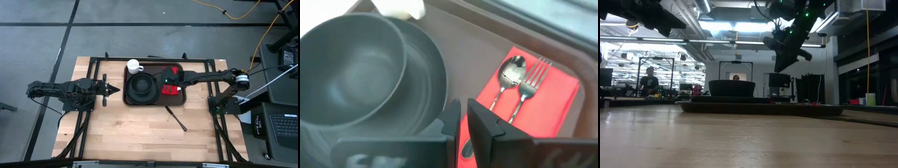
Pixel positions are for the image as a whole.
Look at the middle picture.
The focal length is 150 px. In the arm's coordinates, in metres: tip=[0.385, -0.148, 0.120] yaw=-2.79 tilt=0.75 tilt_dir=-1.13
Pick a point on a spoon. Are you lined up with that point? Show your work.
Spoon: at (512, 70)
Where the gripper would land, going straight down: (462, 127)
Error right in the picture: about 0.083 m
Error up in the picture: about 0.089 m
Picture right, in the arm's axes = (cos(yaw), sin(yaw)) = (cos(-2.79), sin(-2.79)) = (-0.939, -0.344)
Picture up, in the arm's axes = (-sin(yaw), cos(yaw)) = (0.344, -0.939)
Move = error right * picture right + error up * picture up = 0.083 * (-0.939, -0.344) + 0.089 * (0.344, -0.939) = (-0.047, -0.112) m
Target = tip + move = (0.385, -0.148) + (-0.047, -0.112) = (0.338, -0.260) m
Length of the move = sqrt((-0.047)^2 + (-0.112)^2) = 0.121 m
Lined up (within 0.02 m)? 0.121 >= 0.02, so no
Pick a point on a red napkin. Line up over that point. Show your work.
Red napkin: at (553, 105)
Where the gripper would land, going straight down: (462, 127)
Error right in the picture: about 0.136 m
Error up in the picture: about 0.030 m
Picture right, in the arm's axes = (cos(yaw), sin(yaw)) = (cos(-2.79), sin(-2.79)) = (-0.939, -0.344)
Picture up, in the arm's axes = (-sin(yaw), cos(yaw)) = (0.344, -0.939)
Move = error right * picture right + error up * picture up = 0.136 * (-0.939, -0.344) + 0.030 * (0.344, -0.939) = (-0.117, -0.075) m
Target = tip + move = (0.385, -0.148) + (-0.117, -0.075) = (0.268, -0.223) m
Length of the move = sqrt((-0.117)^2 + (-0.075)^2) = 0.139 m
Lined up before the move (within 0.02 m)? 0.139 >= 0.02, so no
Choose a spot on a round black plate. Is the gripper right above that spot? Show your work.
Round black plate: at (432, 80)
Where the gripper would land, going straight down: (462, 127)
Error right in the picture: about -0.044 m
Error up in the picture: about 0.071 m
Picture right, in the arm's axes = (cos(yaw), sin(yaw)) = (cos(-2.79), sin(-2.79)) = (-0.939, -0.344)
Picture up, in the arm's axes = (-sin(yaw), cos(yaw)) = (0.344, -0.939)
Move = error right * picture right + error up * picture up = -0.044 * (-0.939, -0.344) + 0.071 * (0.344, -0.939) = (0.066, -0.052) m
Target = tip + move = (0.385, -0.148) + (0.066, -0.052) = (0.451, -0.200) m
Length of the move = sqrt(0.066^2 + (-0.052)^2) = 0.084 m
Lined up (within 0.02 m)? 0.084 >= 0.02, so no
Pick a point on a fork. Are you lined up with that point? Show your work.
Fork: at (532, 76)
Where the gripper would land, going straight down: (462, 127)
Error right in the picture: about 0.114 m
Error up in the picture: about 0.076 m
Picture right, in the arm's axes = (cos(yaw), sin(yaw)) = (cos(-2.79), sin(-2.79)) = (-0.939, -0.344)
Picture up, in the arm's axes = (-sin(yaw), cos(yaw)) = (0.344, -0.939)
Move = error right * picture right + error up * picture up = 0.114 * (-0.939, -0.344) + 0.076 * (0.344, -0.939) = (-0.081, -0.111) m
Target = tip + move = (0.385, -0.148) + (-0.081, -0.111) = (0.304, -0.259) m
Length of the move = sqrt((-0.081)^2 + (-0.111)^2) = 0.137 m
Lined up (within 0.02 m)? 0.137 >= 0.02, so no
